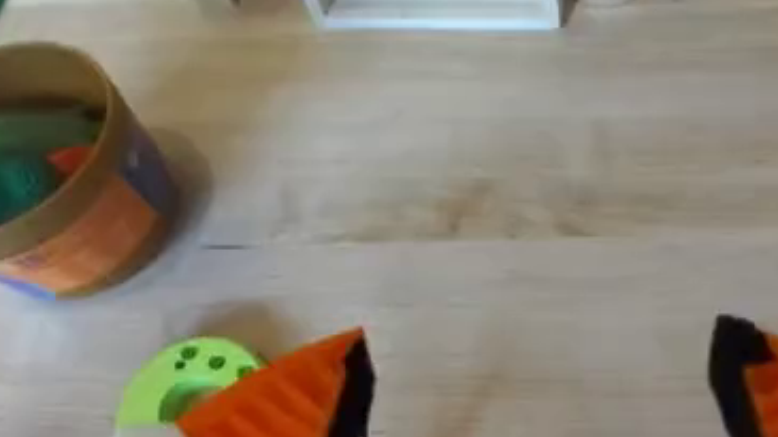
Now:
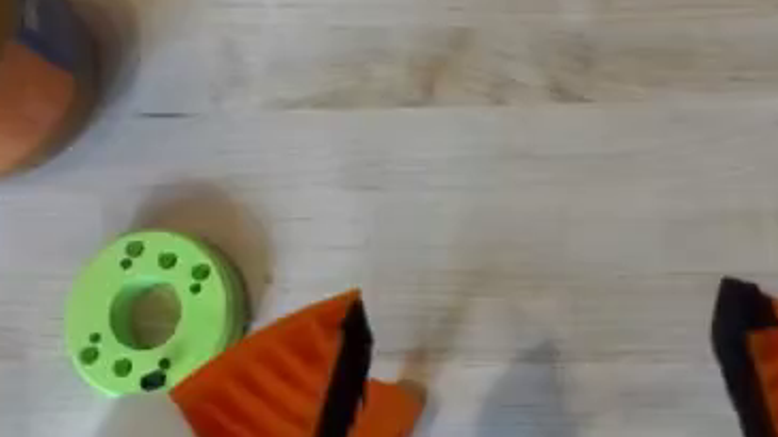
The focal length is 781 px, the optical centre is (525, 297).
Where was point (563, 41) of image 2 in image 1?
[568, 189]
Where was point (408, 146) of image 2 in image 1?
[434, 271]
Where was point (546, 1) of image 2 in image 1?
[554, 158]
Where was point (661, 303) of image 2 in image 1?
[658, 404]
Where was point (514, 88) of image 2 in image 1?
[527, 226]
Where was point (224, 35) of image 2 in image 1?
[282, 185]
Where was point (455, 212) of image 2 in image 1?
[473, 326]
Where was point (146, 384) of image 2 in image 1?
out of view
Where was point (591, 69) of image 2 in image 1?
[592, 210]
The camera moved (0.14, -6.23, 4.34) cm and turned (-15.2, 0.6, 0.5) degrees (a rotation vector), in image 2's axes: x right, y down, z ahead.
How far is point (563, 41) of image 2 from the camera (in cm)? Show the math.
Same point in image 1: (568, 189)
Lens distortion: small
Corrected for the turn = (568, 189) rotated by (15.2, -0.6, -0.5) degrees = (561, -36)
Disparity in y = -36 - 41 = -77 px
Pixels from centre = -36 - 297 = -333 px
Depth = (focal length * move down - pixels from centre * move ahead) / disparity = (781 * (-6.23) - (-333) * 4.34) / (-77) = (-4865.63 - (-1445.22)) / (-77) = -3420.41 / (-77) = 44.4 cm
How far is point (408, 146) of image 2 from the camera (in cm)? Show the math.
Same point in image 1: (434, 271)
Lens distortion: small
Corrected for the turn = (434, 271) rotated by (15.2, -0.6, -0.5) degrees = (420, 57)
Disparity in y = 57 - 146 = -89 px
Pixels from centre = 57 - 297 = -240 px
Depth = (focal length * move down - pixels from centre * move ahead) / disparity = (781 * (-6.23) - (-240) * 4.34) / (-89) = (-4865.63 - (-1041.6)) / (-89) = -3824.03 / (-89) = 43.0 cm
